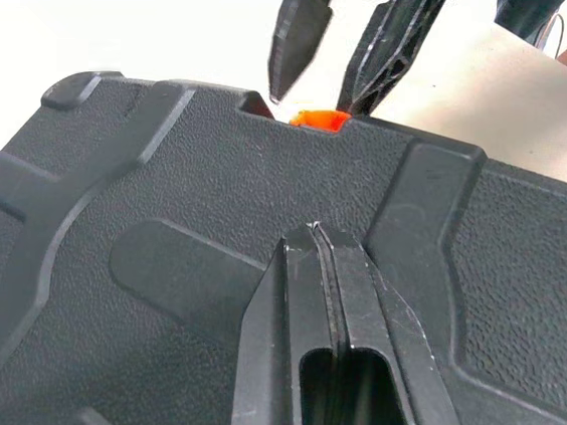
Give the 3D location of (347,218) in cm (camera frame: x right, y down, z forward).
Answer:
(2.0, 0.2, 12.3)

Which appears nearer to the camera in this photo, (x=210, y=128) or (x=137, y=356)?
(x=137, y=356)

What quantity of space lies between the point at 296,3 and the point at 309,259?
0.132 m

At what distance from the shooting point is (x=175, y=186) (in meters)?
0.145

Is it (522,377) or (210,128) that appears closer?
(522,377)

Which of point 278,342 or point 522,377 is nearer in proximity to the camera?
point 278,342

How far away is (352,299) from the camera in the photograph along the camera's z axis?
66 millimetres

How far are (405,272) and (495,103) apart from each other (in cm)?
9.9

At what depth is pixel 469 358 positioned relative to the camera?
3.99 inches

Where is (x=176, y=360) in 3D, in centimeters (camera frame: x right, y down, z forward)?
(-3.1, 4.3, 11.4)

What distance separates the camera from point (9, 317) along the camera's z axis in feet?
0.455

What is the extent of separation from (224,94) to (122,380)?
0.109 m

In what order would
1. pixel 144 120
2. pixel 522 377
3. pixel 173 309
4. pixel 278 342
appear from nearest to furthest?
pixel 278 342 → pixel 522 377 → pixel 173 309 → pixel 144 120

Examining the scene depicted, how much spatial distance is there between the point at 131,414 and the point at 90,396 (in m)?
0.015

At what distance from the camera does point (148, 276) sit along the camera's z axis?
5.12 inches

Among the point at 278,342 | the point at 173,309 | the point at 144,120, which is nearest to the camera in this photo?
the point at 278,342

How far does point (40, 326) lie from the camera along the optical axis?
0.133 meters

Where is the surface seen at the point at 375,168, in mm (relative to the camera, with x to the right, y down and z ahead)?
(30, -14, 128)

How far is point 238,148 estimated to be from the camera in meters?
0.145

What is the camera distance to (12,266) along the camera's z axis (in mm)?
149

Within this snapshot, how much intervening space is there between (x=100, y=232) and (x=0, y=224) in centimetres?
5.1

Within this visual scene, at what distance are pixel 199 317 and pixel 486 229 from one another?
0.287ft

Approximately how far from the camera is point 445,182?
4.75 inches
